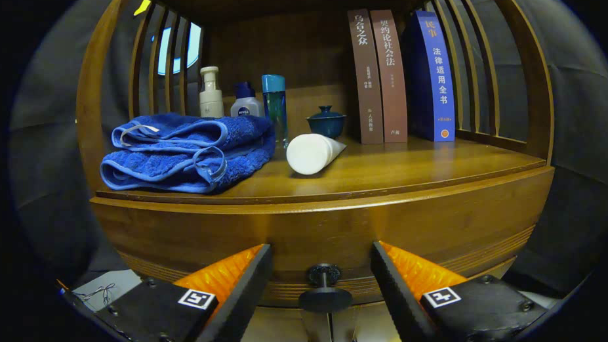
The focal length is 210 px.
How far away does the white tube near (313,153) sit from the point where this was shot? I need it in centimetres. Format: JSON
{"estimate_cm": 17.6}
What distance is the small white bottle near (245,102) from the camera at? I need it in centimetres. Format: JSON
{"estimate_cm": 35.7}
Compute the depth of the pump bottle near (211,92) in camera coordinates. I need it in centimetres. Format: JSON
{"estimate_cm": 33.8}
